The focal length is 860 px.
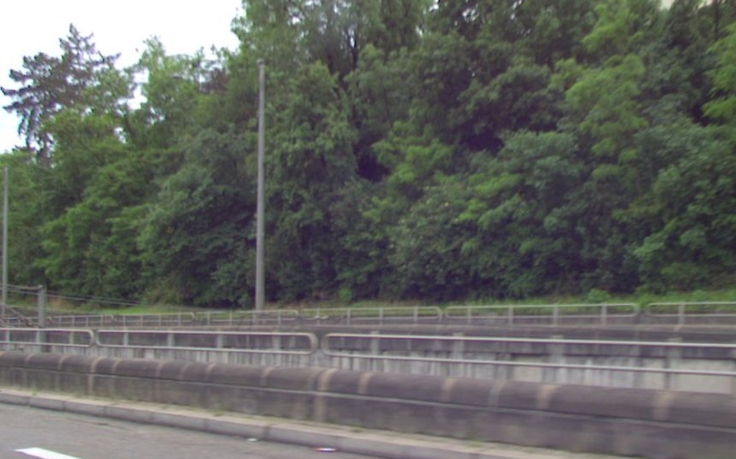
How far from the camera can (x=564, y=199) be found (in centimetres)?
2918

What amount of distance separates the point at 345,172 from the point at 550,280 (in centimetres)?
1158

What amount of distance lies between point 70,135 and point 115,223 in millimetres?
8244

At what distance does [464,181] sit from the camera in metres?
33.6

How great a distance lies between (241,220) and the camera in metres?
43.8

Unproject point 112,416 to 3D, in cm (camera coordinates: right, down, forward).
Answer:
(-361, 257, 1207)

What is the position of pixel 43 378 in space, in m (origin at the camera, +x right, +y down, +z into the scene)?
(-5.51, 2.47, 14.62)

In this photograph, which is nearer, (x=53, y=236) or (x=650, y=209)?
(x=650, y=209)

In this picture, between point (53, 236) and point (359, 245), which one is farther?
point (53, 236)

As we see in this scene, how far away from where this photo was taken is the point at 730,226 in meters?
25.7

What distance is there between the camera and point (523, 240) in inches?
1193

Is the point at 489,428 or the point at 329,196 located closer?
the point at 489,428

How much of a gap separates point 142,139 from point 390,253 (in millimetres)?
34357

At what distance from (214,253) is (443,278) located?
48.5ft

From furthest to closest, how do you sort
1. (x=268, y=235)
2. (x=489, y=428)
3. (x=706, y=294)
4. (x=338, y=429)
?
(x=268, y=235) → (x=706, y=294) → (x=338, y=429) → (x=489, y=428)

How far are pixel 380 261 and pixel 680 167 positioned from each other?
13067 millimetres

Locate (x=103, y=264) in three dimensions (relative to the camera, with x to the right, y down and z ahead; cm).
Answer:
(-1555, 206, 5101)

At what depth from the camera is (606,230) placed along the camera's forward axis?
1101 inches

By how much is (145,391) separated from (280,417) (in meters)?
3.11

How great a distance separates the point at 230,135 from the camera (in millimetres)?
53676

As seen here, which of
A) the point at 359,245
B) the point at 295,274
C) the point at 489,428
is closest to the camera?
the point at 489,428

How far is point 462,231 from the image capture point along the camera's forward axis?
32.0 metres

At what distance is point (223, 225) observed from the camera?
50.6 m
